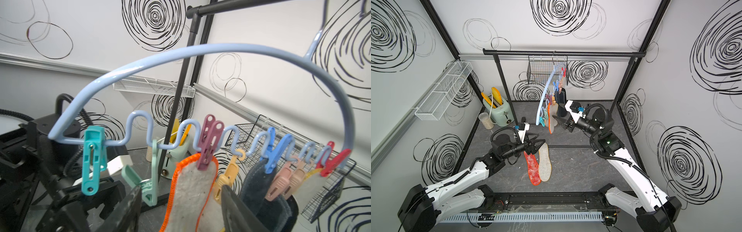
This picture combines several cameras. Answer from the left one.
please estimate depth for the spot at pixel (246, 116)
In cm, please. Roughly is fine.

56cm

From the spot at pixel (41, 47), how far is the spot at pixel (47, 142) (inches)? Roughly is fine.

19in

